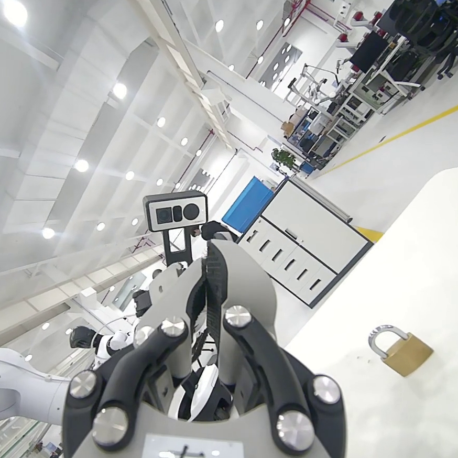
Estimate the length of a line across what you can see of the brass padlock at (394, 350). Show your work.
Actual span ≈ 4.3 cm
Opposite edges: (385, 363), (409, 332)
Apparent span = √((409 - 385)² + (363 - 332)²) = 39 px
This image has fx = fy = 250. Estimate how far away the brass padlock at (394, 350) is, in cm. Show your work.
Depth = focal length × actual span / apparent span = 250 × 4.3 / 39 = 27.6 cm
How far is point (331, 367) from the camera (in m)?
0.39
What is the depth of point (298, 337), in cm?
55.2
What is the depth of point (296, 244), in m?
2.25
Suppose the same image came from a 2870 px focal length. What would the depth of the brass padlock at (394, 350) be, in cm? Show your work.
Depth = focal length × actual span / apparent span = 2870 × 4.3 / 39 = 316.4 cm
